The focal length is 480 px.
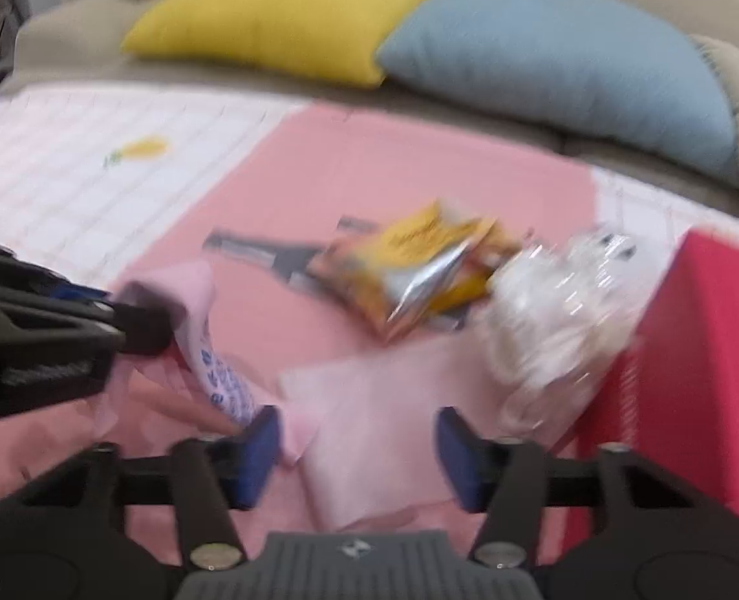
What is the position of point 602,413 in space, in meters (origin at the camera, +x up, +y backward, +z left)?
(-0.049, -0.190, -0.102)

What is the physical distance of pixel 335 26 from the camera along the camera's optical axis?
485 millimetres

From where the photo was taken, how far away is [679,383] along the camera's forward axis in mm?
125

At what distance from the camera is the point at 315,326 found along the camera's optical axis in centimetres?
26.4

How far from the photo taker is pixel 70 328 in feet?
0.335

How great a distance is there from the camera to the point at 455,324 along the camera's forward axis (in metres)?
0.269

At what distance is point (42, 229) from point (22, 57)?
74.1cm

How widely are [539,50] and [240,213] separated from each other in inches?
13.82

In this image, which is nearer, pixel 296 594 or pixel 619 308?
pixel 296 594

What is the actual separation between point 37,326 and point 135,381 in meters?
0.139

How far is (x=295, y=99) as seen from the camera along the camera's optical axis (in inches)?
20.38

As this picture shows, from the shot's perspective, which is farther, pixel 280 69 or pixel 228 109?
pixel 280 69

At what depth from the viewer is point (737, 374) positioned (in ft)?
0.330

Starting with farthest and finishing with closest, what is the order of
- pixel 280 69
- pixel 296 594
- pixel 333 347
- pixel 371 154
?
pixel 280 69 > pixel 371 154 > pixel 333 347 > pixel 296 594

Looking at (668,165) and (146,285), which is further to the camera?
(668,165)

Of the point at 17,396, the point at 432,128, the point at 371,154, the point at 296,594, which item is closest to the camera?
the point at 296,594

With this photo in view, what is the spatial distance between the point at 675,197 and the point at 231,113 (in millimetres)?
454

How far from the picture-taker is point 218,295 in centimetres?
27.6

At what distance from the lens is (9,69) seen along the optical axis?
163.3cm

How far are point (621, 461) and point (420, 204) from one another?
290 millimetres

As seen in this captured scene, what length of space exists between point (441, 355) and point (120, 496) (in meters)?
0.199

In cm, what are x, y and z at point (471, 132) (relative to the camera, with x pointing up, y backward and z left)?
(17.9, -48.8, -10.9)

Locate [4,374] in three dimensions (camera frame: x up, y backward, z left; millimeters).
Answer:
(-15, -77, 74)
